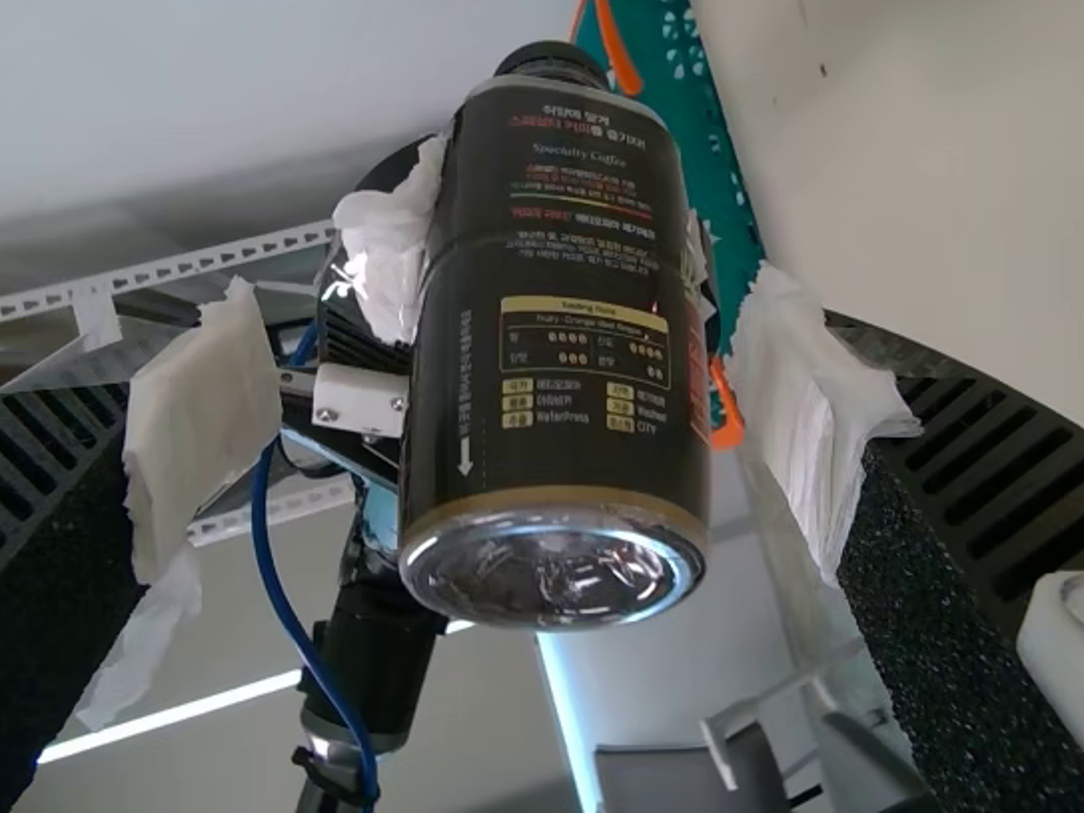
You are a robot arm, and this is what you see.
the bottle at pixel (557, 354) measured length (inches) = 5
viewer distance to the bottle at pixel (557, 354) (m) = 0.15
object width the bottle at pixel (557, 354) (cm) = 6
